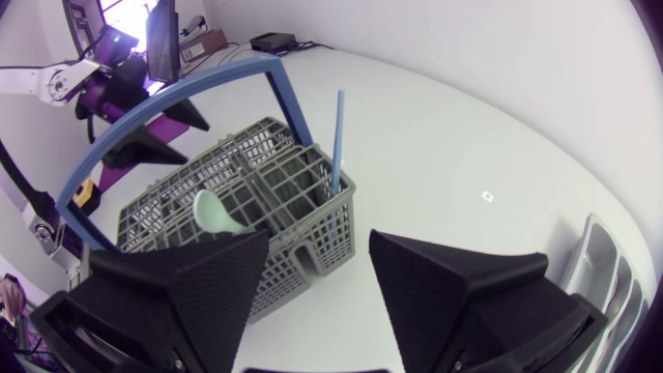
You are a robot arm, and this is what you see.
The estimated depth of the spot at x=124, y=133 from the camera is 11 cm.
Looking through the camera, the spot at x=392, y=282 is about 9 cm away.
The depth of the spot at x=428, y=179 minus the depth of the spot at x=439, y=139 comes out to -5 cm.
